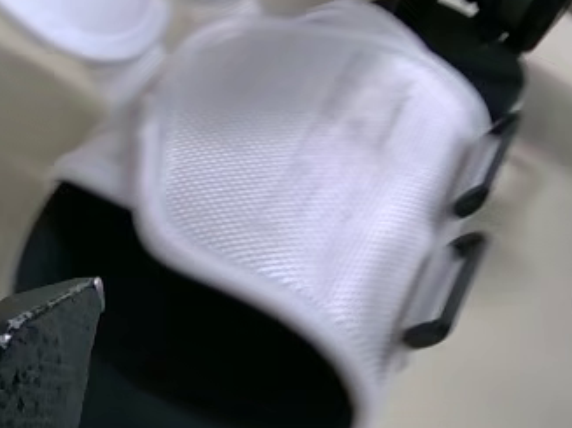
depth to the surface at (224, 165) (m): 0.160
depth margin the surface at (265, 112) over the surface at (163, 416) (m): 0.025
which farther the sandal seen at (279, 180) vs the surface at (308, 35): surface at (308, 35)
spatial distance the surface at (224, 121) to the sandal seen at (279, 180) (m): 0.021
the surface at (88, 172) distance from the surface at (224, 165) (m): 0.033
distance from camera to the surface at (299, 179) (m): 0.165
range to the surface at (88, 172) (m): 0.165
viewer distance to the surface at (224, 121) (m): 0.168
